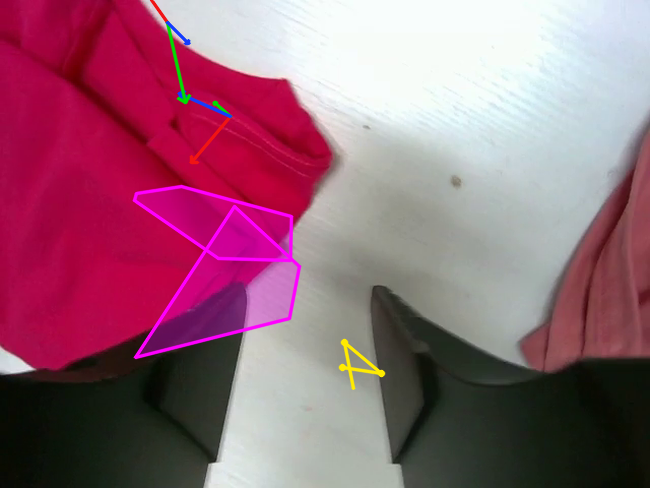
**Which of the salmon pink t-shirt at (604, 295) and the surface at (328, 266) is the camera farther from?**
surface at (328, 266)

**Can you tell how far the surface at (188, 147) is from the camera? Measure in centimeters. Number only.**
21.4

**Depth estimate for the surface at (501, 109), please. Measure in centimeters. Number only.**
19.0

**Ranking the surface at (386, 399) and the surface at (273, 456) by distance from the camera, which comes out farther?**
surface at (273, 456)

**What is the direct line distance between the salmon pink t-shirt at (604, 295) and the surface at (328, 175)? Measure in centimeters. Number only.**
15.1

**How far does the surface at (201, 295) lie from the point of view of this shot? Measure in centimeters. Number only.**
24.8

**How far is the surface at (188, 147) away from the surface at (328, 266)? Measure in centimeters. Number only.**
10.3

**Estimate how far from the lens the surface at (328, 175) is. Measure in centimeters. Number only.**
22.2

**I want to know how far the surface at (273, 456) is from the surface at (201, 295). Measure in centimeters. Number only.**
14.9

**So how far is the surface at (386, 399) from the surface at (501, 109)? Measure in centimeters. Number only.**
14.9

